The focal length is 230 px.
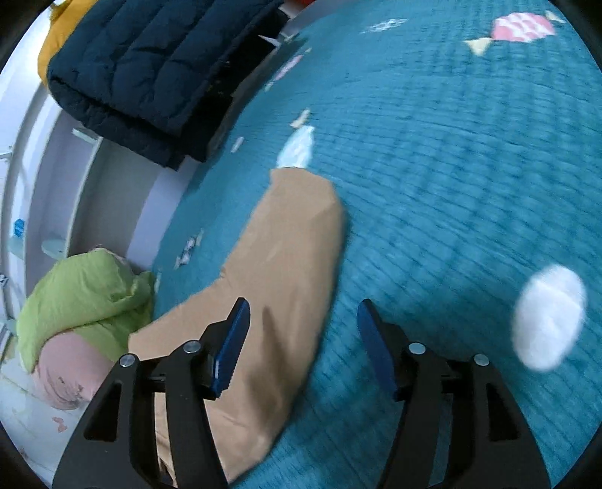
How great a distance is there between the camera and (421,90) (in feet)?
0.430

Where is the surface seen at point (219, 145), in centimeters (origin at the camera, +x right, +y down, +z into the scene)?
(-22.5, -28.2, 58.0)

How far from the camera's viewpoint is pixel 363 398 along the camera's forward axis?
94mm

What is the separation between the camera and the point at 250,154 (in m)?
0.337

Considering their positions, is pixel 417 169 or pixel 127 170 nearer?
pixel 417 169

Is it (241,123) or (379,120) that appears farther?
(241,123)

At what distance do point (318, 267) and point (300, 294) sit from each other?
18mm

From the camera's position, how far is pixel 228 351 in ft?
0.270

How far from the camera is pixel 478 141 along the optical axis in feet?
0.299

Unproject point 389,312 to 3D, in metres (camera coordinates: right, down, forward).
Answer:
(0.043, 0.032, 0.104)

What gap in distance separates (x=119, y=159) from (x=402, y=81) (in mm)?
948

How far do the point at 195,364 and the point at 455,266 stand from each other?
112 mm

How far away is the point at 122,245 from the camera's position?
0.793 meters

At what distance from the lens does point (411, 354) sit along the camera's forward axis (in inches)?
2.67

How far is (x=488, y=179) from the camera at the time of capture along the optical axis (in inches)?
3.30

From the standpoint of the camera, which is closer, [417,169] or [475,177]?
[475,177]

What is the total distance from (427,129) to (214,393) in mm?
175

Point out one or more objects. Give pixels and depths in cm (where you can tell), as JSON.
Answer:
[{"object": "bed cover", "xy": [452, 169], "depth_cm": 10.1}, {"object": "jacket", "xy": [286, 263]}, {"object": "dark blue puffy coat", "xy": [151, 68]}]
